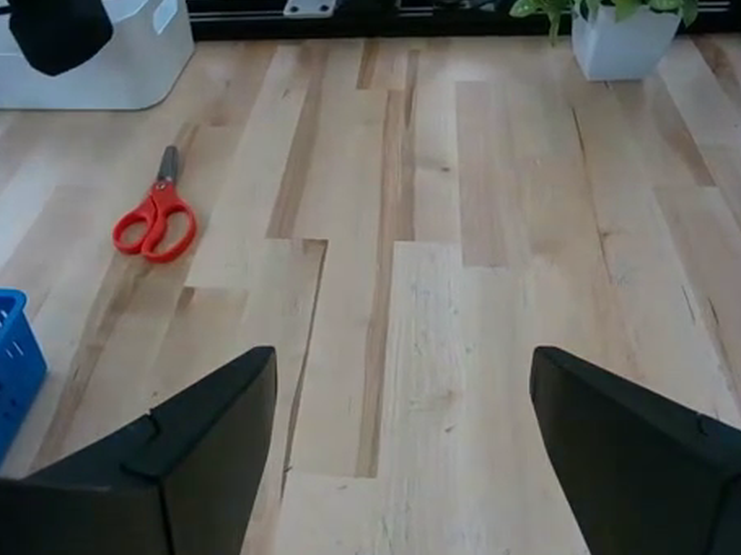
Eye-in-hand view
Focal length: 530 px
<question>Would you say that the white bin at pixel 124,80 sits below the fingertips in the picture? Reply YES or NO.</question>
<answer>NO.</answer>
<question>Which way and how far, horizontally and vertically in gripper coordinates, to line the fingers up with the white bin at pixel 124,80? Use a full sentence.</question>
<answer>To center the white bin at pixel 124,80 on the tool axis, the gripper moves 0.211 metres to the left and 0.059 metres up.</answer>
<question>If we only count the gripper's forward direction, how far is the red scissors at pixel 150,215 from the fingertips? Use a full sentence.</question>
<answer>Looking down the gripper's axis, the fingertips are behind the red scissors at pixel 150,215 by 0.265 metres.</answer>
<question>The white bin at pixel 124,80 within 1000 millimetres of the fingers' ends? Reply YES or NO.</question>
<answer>YES.</answer>
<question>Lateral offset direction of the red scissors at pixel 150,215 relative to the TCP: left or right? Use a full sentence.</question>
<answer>With the gripper as reference, the red scissors at pixel 150,215 sits to the left.</answer>
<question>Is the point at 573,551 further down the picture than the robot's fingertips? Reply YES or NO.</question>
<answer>YES.</answer>
